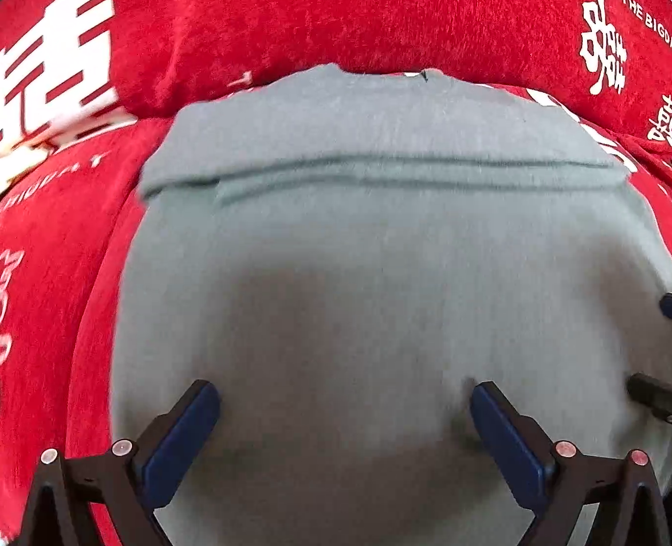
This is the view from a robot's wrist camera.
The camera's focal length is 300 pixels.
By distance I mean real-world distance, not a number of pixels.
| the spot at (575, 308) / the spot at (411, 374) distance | 10 centimeters |
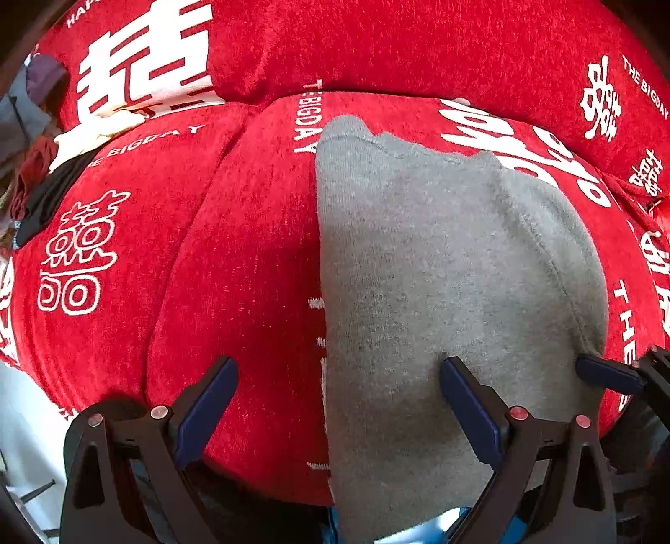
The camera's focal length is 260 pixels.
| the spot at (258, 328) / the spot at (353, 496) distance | 12 centimeters |
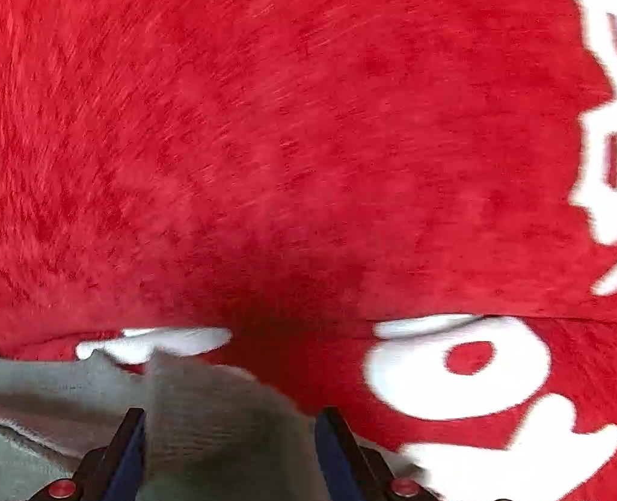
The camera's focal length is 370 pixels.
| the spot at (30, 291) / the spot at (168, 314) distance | 8 centimeters |
